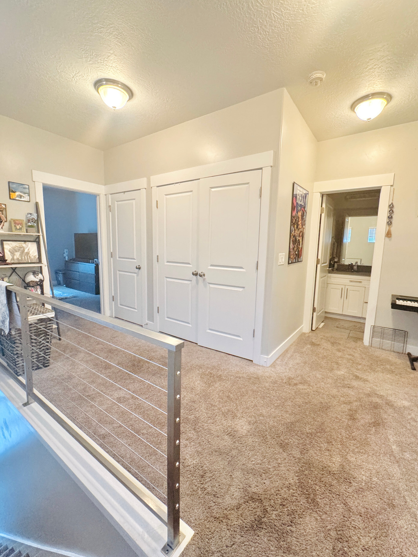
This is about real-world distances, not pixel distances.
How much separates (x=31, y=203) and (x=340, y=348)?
431cm

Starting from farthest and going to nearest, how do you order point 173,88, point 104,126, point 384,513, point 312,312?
point 312,312, point 104,126, point 173,88, point 384,513

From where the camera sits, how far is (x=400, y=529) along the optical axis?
3.36ft

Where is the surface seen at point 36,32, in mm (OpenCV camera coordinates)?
(-1181, -1692, 1647)

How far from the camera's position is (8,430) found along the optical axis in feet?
6.81

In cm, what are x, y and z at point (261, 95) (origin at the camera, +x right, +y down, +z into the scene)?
(49, -169, 216)

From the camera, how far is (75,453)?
4.33 feet

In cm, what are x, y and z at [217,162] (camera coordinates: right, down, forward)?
(9, -123, 249)

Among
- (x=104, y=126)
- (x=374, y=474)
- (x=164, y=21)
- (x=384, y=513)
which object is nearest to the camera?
(x=384, y=513)

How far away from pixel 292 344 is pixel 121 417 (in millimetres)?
2165

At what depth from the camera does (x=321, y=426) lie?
5.32 ft

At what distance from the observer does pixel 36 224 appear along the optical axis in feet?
9.99

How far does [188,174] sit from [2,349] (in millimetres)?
2665

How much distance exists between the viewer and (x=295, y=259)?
2.76m

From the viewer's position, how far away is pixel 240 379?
7.16 ft

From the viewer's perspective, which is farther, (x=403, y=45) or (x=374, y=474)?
(x=403, y=45)

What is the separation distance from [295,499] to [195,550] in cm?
52

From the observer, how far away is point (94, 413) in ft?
5.68

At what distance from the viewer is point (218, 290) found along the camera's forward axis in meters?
2.65

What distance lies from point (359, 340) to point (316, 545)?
2.74m

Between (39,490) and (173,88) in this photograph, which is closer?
(39,490)

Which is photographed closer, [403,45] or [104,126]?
[403,45]

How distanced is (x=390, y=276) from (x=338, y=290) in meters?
1.25
